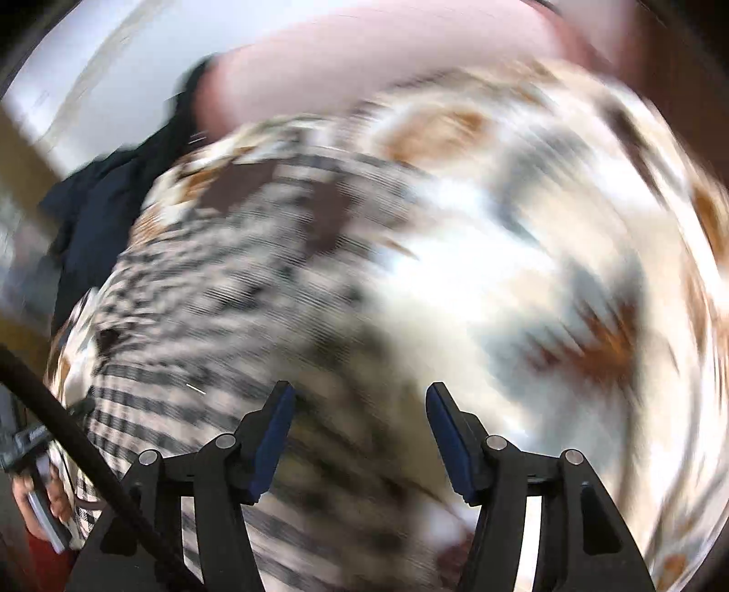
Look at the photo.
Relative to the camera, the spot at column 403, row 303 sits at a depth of 17 centimetres.
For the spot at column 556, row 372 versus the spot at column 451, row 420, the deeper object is the spot at column 556, row 372.
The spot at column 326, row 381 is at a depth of 16 centimetres.
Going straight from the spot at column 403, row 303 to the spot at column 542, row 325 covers 9 centimetres.
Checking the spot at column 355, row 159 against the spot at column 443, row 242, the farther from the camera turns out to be the spot at column 355, row 159.
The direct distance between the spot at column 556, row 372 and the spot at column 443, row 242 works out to 11 centimetres.
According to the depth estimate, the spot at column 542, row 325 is 14 centimetres from the camera.
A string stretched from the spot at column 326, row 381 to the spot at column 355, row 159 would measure 23 centimetres.
